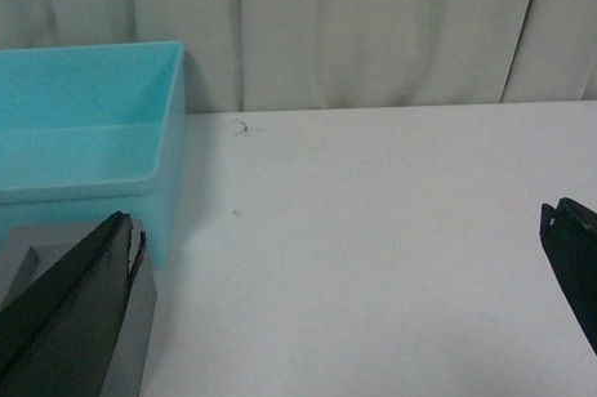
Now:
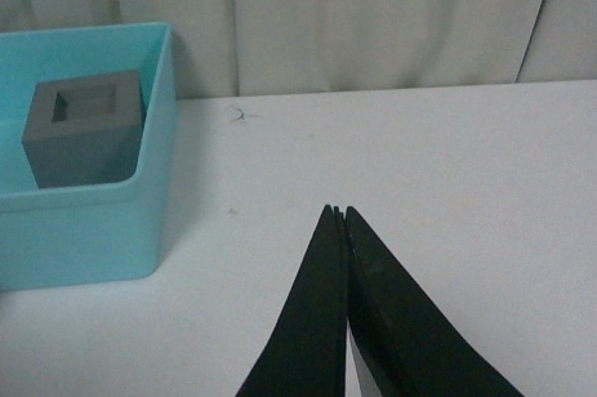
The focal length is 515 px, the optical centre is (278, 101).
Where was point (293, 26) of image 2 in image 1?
[294, 46]
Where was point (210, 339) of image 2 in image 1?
[215, 323]
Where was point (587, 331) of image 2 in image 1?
[556, 321]
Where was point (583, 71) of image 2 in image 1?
[563, 92]
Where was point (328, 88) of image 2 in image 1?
[326, 105]
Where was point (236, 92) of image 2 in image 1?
[240, 107]
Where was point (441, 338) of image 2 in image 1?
on the gripper
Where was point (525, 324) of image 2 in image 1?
[500, 314]
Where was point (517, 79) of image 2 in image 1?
[501, 99]
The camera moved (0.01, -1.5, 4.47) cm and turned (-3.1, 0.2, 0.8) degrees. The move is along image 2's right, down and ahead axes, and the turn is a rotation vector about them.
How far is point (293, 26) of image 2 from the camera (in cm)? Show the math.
In image 1: (294, 46)
Lens distortion: small
Without the rotation = (294, 46) rotated by (3.1, -0.2, -0.8) degrees = (291, 17)
Parallax in y = 17 − 26 = -9 px, too small to triangulate
Estimated depth ≈ 52.1 cm
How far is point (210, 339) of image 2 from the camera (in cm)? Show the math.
In image 1: (215, 323)
Lens distortion: small
Without the rotation = (215, 323) rotated by (3.1, -0.2, -0.8) degrees = (217, 292)
Parallax in y = 292 − 339 = -47 px
Pixels from centre = 292 − 101 = 191 px
Depth = (focal length × move down − pixels from centre × move ahead) ÷ parallax = (515 × (-1.5) − 191 × 4.47) ÷ (-47) = (-772.5 − 853.77) ÷ (-47) = -1626.27 ÷ (-47) = 34.6 cm
